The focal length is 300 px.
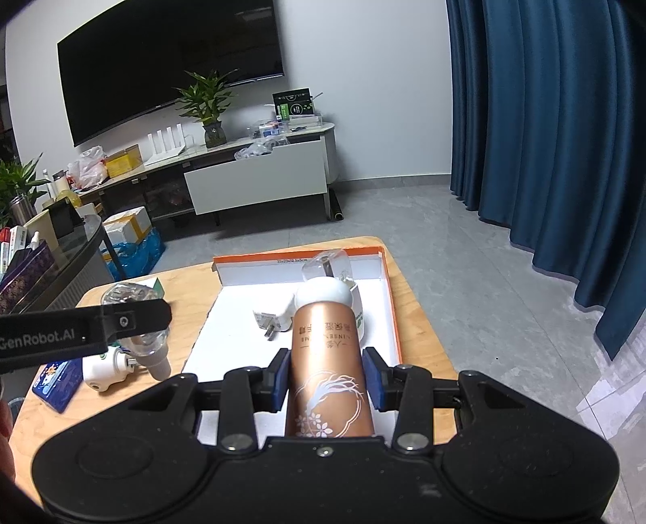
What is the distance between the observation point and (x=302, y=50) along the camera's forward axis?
1226mm

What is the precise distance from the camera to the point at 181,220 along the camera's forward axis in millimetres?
1622

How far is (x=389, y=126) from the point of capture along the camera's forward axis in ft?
4.988

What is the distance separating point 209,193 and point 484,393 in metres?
1.340

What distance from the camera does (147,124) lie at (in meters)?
1.353

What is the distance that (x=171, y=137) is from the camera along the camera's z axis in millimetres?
1393

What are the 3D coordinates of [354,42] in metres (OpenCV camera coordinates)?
(0.149, -1.274, 1.199)

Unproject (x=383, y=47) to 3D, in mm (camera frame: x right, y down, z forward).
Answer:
(308, -1259, 1216)

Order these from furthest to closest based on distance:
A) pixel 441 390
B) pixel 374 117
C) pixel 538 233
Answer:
pixel 374 117 → pixel 538 233 → pixel 441 390

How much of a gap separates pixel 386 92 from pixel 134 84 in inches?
56.56

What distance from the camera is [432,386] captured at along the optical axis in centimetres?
8.3

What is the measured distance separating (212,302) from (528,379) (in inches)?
30.12

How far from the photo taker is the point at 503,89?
2.966 feet

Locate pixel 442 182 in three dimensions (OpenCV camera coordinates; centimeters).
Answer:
(73.6, -64.3, 173.0)

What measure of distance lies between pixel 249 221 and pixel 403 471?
1.616 m

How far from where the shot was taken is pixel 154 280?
37.3cm

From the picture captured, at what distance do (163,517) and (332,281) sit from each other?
133mm

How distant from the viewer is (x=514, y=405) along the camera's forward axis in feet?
0.222

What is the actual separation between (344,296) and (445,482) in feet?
0.377

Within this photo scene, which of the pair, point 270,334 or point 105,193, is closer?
point 270,334

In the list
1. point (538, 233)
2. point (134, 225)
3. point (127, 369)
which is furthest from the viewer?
point (134, 225)

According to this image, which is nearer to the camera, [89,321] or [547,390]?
[89,321]

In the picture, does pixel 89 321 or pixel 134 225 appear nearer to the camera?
pixel 89 321
